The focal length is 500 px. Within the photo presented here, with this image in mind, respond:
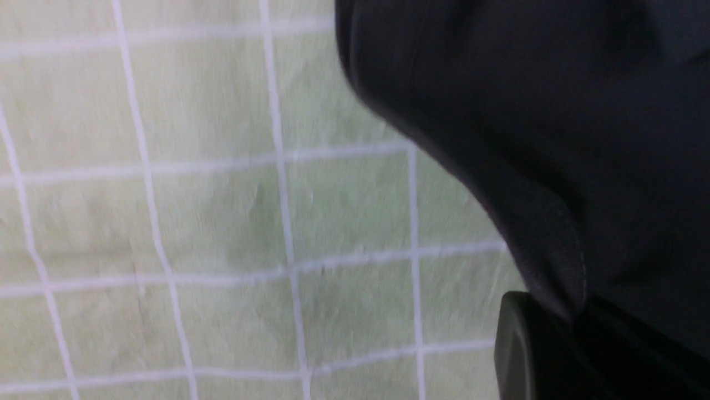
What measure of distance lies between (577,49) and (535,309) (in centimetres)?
10.3

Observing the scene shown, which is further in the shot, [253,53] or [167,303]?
[167,303]

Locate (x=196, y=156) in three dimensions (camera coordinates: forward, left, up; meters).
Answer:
(0.180, 0.058, 0.018)

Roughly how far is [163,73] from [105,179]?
0.044 metres

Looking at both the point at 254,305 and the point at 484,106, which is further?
the point at 254,305

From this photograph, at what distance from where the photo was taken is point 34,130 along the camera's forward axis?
0.575 ft

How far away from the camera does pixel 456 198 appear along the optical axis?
0.624ft

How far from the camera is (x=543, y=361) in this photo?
9.2cm

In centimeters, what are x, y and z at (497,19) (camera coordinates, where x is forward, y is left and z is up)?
(16.8, -4.7, 6.2)

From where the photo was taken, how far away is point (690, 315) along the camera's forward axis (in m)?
0.176

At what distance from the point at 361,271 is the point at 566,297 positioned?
0.317 feet

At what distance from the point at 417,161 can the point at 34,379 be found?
17.6cm

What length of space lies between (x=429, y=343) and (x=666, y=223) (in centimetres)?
9.8

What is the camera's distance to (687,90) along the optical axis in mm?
169

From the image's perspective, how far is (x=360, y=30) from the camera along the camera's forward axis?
0.550ft

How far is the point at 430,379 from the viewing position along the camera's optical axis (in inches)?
8.31

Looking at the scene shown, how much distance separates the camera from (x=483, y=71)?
170mm

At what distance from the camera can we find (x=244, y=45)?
0.557ft

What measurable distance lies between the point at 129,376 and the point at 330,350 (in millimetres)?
82

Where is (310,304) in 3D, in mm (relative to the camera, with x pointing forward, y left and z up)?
(199, 18, -39)
